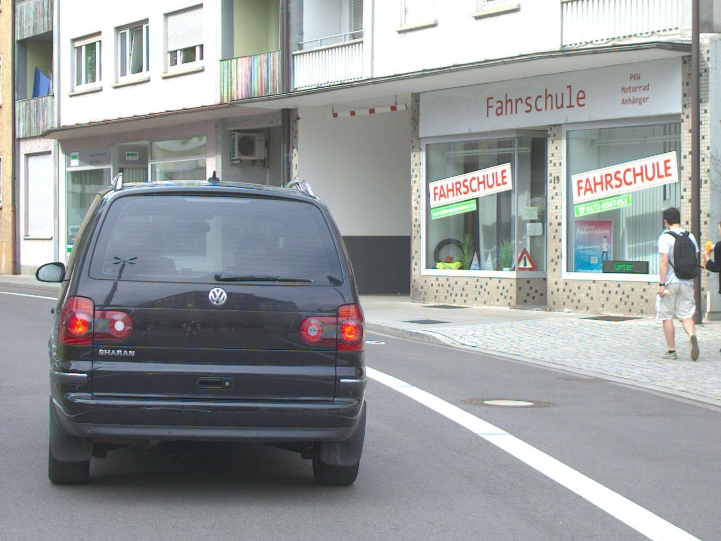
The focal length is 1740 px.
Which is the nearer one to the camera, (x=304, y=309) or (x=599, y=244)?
(x=304, y=309)

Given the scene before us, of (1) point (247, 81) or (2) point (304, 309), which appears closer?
(2) point (304, 309)

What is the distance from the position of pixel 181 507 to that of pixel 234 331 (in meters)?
1.02

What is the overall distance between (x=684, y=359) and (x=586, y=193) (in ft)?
26.2

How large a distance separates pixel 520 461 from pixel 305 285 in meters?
2.94

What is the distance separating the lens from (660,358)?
19876 millimetres

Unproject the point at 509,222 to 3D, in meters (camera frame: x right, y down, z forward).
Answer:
(2.63, -0.83, 30.73)

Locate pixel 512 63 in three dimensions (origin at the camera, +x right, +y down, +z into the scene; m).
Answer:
(2.39, -3.23, 27.38)

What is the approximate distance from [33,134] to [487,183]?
2327 cm

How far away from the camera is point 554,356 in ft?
67.6

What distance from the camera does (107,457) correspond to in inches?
370

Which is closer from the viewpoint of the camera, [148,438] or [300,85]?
[148,438]

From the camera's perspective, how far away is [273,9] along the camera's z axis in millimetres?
38618

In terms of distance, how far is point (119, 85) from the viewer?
1752 inches

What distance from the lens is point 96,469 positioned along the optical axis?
9.14 metres

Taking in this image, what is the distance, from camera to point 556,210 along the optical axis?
1156 inches

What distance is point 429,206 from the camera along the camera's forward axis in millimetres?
31449

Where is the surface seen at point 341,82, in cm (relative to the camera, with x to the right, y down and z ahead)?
(-35, -339, 3168)

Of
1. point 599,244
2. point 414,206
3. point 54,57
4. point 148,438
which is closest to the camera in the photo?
point 148,438

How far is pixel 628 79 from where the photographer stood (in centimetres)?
2645

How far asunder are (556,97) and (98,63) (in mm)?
21322

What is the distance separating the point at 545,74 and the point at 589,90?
4.14ft

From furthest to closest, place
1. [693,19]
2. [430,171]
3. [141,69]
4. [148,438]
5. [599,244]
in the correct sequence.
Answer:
[141,69] → [430,171] → [599,244] → [693,19] → [148,438]
